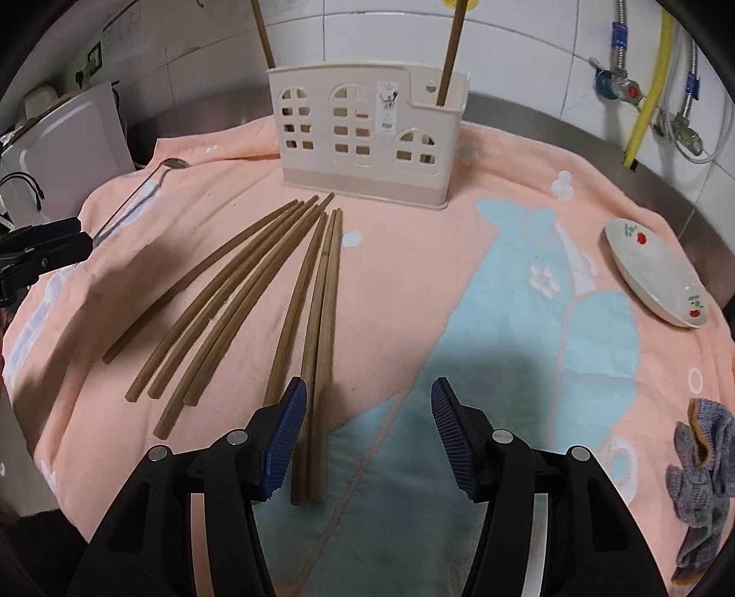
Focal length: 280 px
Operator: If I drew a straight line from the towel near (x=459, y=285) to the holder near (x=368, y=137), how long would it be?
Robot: 15.8 centimetres.
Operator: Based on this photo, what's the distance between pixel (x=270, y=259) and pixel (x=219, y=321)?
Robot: 6.5 centimetres.
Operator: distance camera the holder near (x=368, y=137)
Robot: 22.6 centimetres.
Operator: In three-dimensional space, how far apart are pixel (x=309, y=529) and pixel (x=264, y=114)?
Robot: 47.7 centimetres.
